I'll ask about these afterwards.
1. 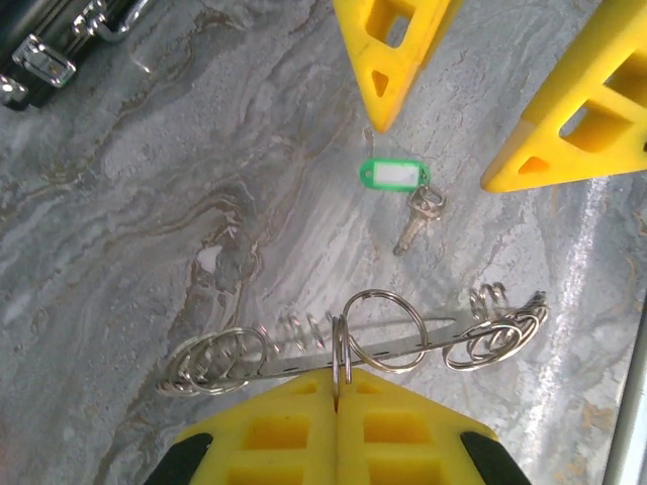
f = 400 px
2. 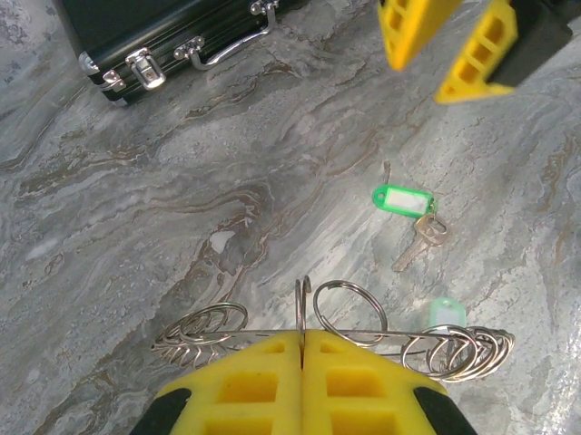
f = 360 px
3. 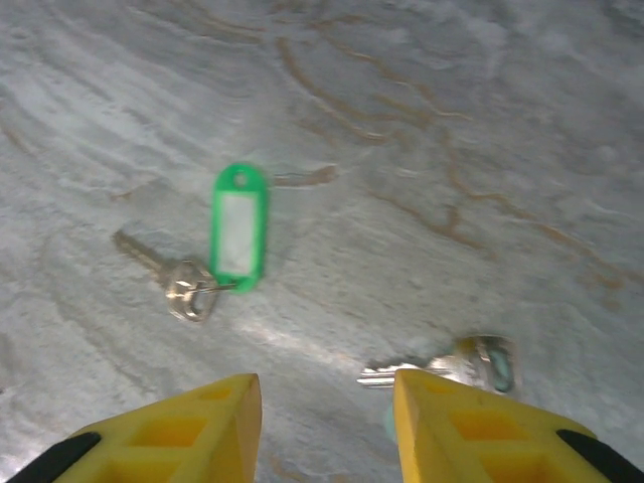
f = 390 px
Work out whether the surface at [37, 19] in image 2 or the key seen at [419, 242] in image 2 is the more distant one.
The surface at [37, 19] in image 2.
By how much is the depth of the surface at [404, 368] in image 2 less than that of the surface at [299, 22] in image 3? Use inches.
2.6 inches.
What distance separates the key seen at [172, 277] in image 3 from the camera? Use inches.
6.2 inches.
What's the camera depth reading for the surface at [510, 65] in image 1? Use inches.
11.0 inches.
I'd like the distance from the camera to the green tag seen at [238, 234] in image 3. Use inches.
5.8 inches.
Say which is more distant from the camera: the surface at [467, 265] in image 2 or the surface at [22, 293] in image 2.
The surface at [22, 293] in image 2.
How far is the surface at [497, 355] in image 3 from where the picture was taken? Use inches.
5.1 inches.
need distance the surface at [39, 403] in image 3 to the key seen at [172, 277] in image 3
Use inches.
4.0 inches.
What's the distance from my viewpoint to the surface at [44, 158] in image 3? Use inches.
6.7 inches.
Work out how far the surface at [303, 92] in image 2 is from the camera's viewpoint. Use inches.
13.9 inches.
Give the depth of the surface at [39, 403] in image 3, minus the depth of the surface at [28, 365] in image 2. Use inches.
-3.8 inches.
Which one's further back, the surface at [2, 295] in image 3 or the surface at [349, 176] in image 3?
The surface at [2, 295] in image 3.
